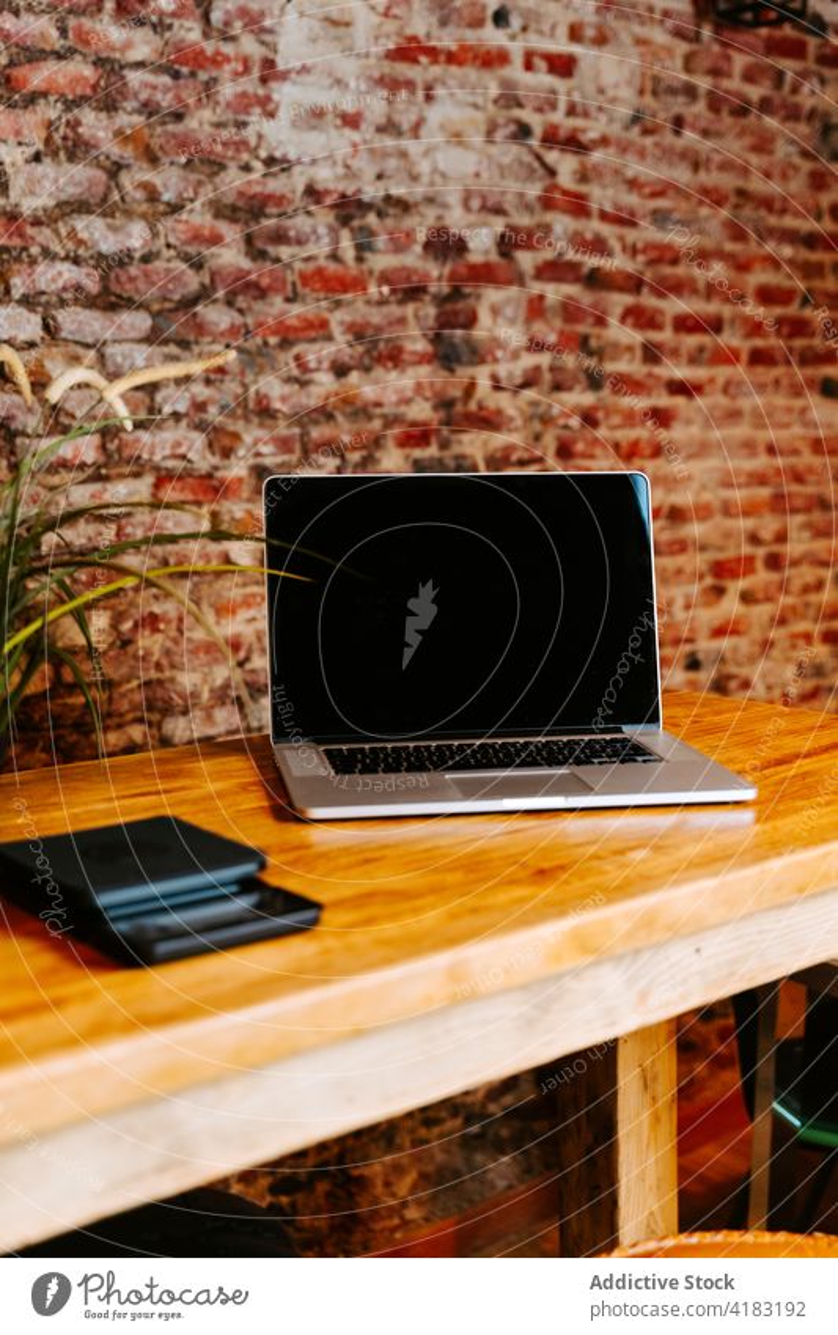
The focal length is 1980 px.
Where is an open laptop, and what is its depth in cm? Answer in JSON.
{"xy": [472, 647], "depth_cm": 171.5}
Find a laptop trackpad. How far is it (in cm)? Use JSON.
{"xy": [519, 785], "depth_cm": 152.4}
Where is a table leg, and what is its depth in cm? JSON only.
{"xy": [618, 1140], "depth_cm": 164.3}
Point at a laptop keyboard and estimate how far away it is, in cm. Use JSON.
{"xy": [488, 753], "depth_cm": 161.7}
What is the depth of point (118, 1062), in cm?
113.1
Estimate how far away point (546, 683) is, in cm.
171.2
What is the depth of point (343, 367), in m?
1.985
